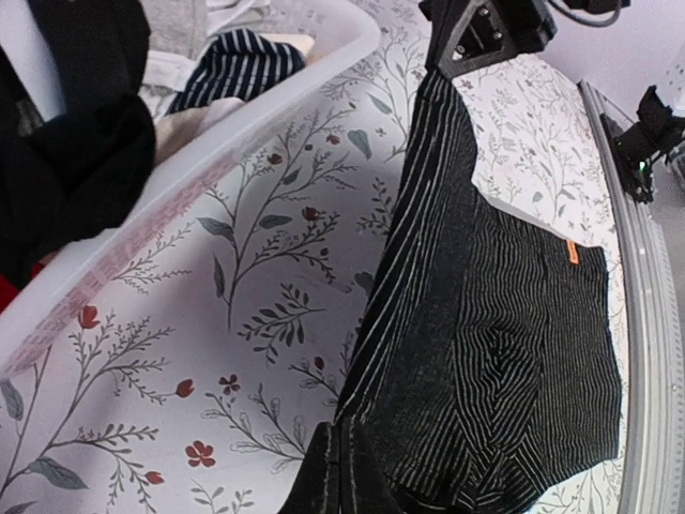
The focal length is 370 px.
Input: Is point (182, 42) or point (489, 80) the nearer one?
Output: point (182, 42)
Input: the depth at point (474, 106) (inches)?
Output: approximately 15.2 inches
Input: I'd like the distance from the camera to point (92, 218). [inches]
Output: approximately 3.9 inches
